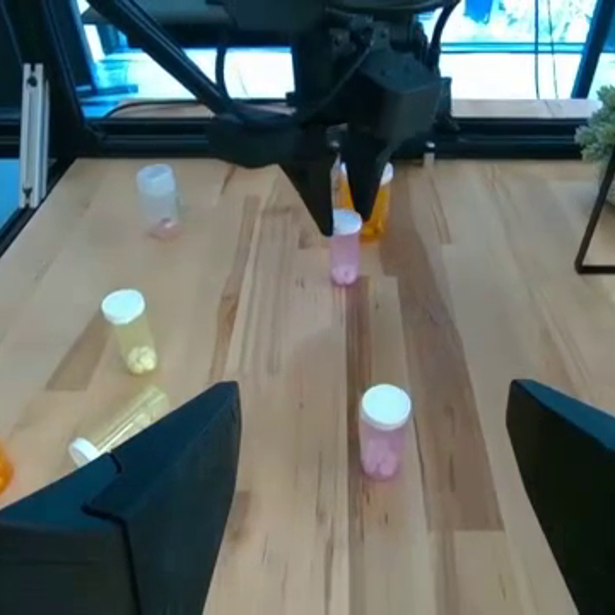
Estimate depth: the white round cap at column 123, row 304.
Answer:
About 0.363 meters
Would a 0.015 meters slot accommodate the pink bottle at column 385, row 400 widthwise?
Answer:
Nope
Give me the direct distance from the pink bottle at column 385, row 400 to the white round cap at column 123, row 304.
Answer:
About 0.184 meters
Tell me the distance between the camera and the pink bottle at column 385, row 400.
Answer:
About 0.301 meters
